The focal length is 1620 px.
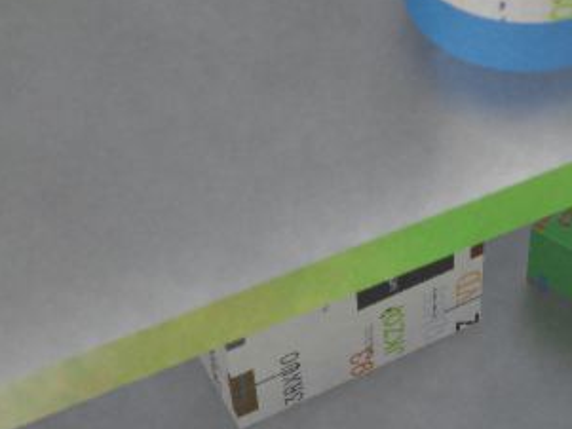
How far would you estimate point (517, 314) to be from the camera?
0.64 metres

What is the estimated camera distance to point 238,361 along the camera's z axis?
58.4cm

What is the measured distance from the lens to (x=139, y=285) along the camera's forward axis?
33.1cm

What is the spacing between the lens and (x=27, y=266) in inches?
13.21

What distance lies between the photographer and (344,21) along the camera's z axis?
0.38m

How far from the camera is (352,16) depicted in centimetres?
37.7

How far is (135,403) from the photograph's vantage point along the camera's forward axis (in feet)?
2.06

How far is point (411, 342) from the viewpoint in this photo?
24.77 inches
